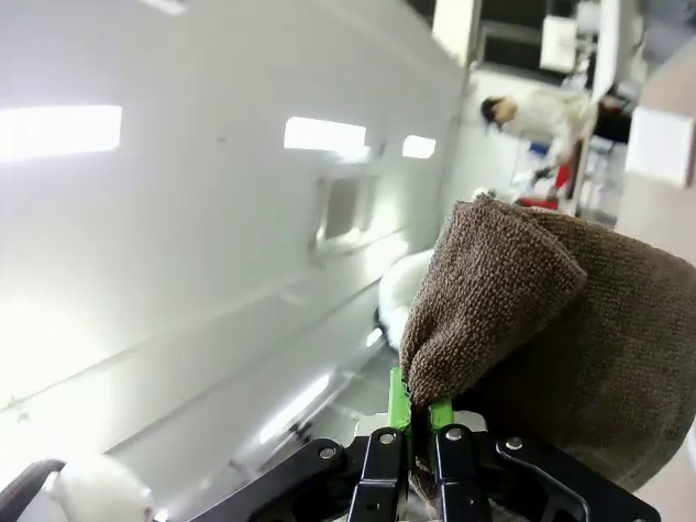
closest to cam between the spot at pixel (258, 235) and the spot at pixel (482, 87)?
The nearer to the camera, of the spot at pixel (258, 235) and the spot at pixel (482, 87), is the spot at pixel (258, 235).
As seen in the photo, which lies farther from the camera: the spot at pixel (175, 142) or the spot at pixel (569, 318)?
When the spot at pixel (175, 142) and the spot at pixel (569, 318) are compared by camera distance, the farther is the spot at pixel (175, 142).
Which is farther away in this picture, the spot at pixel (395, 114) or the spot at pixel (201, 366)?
Of the spot at pixel (395, 114) and the spot at pixel (201, 366), the one sitting further away is the spot at pixel (395, 114).
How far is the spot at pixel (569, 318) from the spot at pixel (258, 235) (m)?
The Euclidean distance from the spot at pixel (569, 318) to the spot at pixel (258, 235) measures 2.45 m.
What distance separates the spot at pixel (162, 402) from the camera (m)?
The range from the camera to the spot at pixel (162, 402) is 2.07 m.
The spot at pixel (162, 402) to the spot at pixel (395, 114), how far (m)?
The direct distance between the spot at pixel (162, 402) and the spot at pixel (395, 114) works out to 3.04 m.
